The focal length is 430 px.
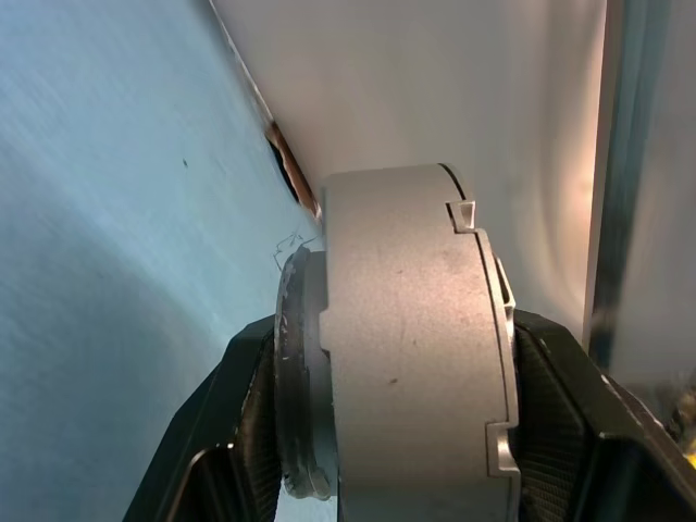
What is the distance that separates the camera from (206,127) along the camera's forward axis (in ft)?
1.182

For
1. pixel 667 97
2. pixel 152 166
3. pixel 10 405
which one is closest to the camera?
pixel 10 405

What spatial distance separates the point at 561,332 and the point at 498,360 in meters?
0.020

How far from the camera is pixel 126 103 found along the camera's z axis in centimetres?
24.5

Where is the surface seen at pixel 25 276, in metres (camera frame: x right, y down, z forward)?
(-0.109, 0.002, 0.140)

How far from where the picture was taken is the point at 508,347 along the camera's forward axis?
0.225 feet

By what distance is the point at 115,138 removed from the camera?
22.3cm

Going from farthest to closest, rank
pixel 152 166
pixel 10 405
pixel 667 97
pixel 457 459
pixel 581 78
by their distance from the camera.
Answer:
1. pixel 581 78
2. pixel 667 97
3. pixel 152 166
4. pixel 10 405
5. pixel 457 459

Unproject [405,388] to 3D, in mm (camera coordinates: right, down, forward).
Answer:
(8, 18, 65)

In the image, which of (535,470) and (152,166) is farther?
(152,166)

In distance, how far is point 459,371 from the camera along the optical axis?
0.217 ft

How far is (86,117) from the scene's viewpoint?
0.204m

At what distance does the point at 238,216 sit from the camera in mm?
365

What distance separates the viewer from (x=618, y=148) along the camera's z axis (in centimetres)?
44.1

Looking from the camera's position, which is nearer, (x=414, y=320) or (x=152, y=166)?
(x=414, y=320)

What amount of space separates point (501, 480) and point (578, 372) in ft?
0.068

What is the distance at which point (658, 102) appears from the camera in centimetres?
37.2

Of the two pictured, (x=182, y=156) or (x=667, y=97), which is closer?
(x=182, y=156)

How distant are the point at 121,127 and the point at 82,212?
0.075 meters

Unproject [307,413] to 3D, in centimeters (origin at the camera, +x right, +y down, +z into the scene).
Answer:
(-0.8, 2.5, 7.5)

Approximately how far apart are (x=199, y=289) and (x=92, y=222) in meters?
0.081

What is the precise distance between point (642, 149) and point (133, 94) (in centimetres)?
45.0

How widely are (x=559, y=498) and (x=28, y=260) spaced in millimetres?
168
